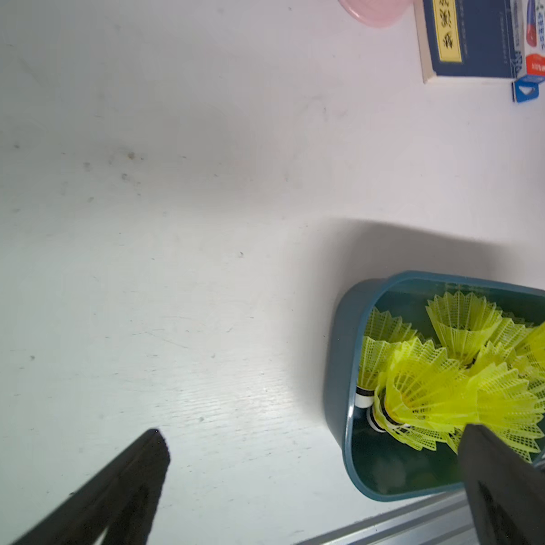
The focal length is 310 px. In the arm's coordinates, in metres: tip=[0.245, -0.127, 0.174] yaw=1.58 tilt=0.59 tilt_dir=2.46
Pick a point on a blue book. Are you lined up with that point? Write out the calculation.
Blue book: pixel (463, 29)
Where the gripper would land: (237, 332)
Gap right in the image ≈ 0.219 m
Gap up in the image ≈ 0.268 m
Image right, in the arm's axes = (cos(yaw), sin(yaw)) = (cos(1.58), sin(1.58)) = (-0.009, 1.000)
Image up, in the arm's axes = (-sin(yaw), cos(yaw)) = (-1.000, -0.009)
Move = gap right · image right + gap up · image up = 0.219 · (-0.009, 1.000) + 0.268 · (-1.000, -0.009) = (-0.270, 0.217) m
Goal = tip + move = (0.245, -0.127) + (-0.270, 0.217) = (-0.025, 0.090) m
Distance to move = √((-0.270)² + 0.217²) = 0.346 m
Lined up (within 0.02 m)? 0.346 ≥ 0.02, so no
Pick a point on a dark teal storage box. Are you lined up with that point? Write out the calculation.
Dark teal storage box: pixel (393, 472)
Where the gripper would land: (237, 332)
Gap right in the image ≈ 0.118 m
Gap up in the image ≈ -0.111 m
Image right, in the arm's axes = (cos(yaw), sin(yaw)) = (cos(1.58), sin(1.58)) = (-0.009, 1.000)
Image up, in the arm's axes = (-sin(yaw), cos(yaw)) = (-1.000, -0.009)
Move = gap right · image right + gap up · image up = 0.118 · (-0.009, 1.000) + (-0.111) · (-1.000, -0.009) = (0.110, 0.119) m
Goal = tip + move = (0.245, -0.127) + (0.110, 0.119) = (0.355, -0.008) m
Distance to move = √(0.110² + 0.119²) = 0.162 m
Lined up (within 0.02 m)? 0.162 ≥ 0.02, so no
